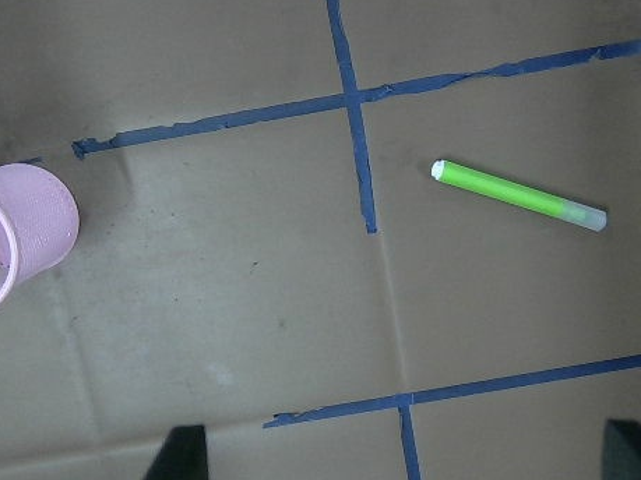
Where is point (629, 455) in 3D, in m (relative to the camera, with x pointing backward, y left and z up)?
(-0.130, -0.063, -0.044)

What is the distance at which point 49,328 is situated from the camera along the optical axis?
1.695 ft

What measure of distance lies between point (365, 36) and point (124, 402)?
0.339 metres

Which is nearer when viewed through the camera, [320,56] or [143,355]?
[320,56]

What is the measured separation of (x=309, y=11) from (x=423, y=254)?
19.7 cm

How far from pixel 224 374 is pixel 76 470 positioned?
0.148m

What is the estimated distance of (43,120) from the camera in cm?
47.9

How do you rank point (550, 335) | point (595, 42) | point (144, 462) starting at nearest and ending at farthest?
point (595, 42), point (550, 335), point (144, 462)

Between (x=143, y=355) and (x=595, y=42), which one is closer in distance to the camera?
(x=595, y=42)

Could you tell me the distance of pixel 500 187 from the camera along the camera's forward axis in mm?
461

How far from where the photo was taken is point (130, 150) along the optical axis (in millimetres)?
480

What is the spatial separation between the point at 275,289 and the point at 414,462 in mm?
181

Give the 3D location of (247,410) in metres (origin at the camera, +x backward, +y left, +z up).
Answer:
(-0.525, 0.057, -0.135)

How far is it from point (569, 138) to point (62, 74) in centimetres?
37.1

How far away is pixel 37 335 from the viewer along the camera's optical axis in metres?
0.519

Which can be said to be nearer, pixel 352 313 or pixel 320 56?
pixel 320 56

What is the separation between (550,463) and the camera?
522mm

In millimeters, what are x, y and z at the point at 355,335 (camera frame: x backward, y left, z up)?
(-505, -27, -74)

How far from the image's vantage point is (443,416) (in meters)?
0.517

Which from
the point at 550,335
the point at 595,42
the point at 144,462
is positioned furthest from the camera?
the point at 144,462

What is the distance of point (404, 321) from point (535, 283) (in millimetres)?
104

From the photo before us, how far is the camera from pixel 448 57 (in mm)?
453

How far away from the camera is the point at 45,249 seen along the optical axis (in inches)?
17.44
